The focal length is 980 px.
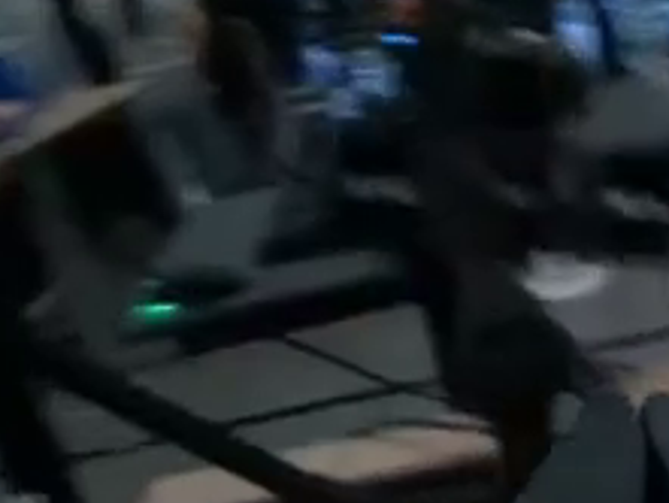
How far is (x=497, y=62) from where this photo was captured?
514 mm

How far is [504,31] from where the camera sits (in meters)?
0.52

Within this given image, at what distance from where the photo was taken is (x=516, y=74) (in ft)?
1.69

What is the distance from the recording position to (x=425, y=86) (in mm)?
536

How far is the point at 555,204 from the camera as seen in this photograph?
499 mm

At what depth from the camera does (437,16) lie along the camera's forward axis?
1.797 feet

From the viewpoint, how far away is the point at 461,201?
0.49m

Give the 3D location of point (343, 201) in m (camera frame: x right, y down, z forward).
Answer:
(0.007, -0.026, 0.529)

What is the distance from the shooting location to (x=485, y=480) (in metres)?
0.78

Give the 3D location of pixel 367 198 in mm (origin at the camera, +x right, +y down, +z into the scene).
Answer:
(19, -28, 522)

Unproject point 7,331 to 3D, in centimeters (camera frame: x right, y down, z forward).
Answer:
(-21.7, 5.5, 72.3)

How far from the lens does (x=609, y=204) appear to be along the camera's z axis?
1.673ft
